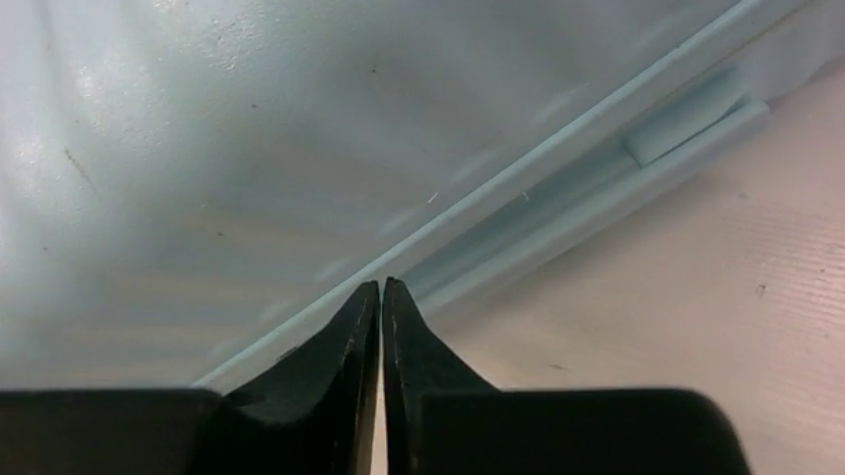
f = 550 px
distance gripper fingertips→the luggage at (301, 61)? The distance separating the luggage at (301, 61) from the fingertips is 6.3 centimetres.
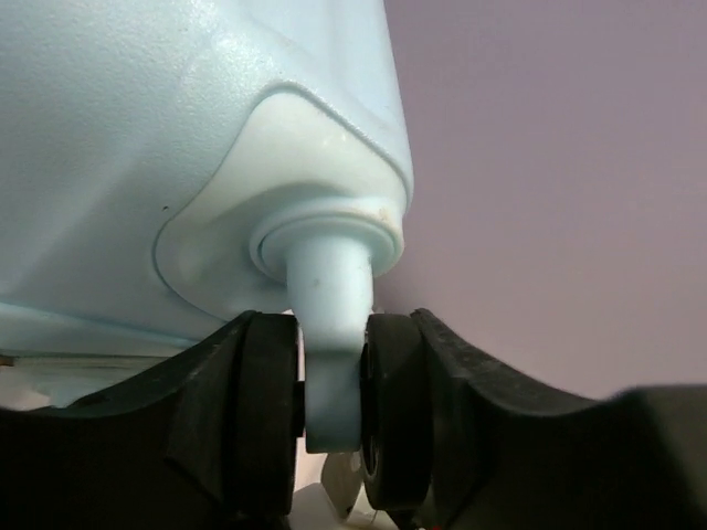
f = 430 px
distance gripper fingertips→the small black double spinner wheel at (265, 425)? The distance separating the small black double spinner wheel at (265, 425) from the fingertips is 5.8 centimetres.
